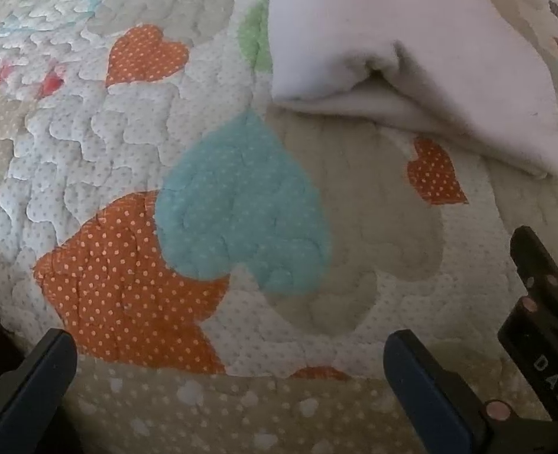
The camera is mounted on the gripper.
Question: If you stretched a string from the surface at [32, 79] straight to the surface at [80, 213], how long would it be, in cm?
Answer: 11.2cm.

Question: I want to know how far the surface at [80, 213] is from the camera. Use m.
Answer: 0.157m.

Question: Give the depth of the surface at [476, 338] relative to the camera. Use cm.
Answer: 16.4cm.

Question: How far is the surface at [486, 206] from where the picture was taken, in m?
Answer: 0.195m.

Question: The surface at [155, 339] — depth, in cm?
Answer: 14.9cm.

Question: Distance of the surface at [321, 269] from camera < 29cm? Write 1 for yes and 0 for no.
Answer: 1

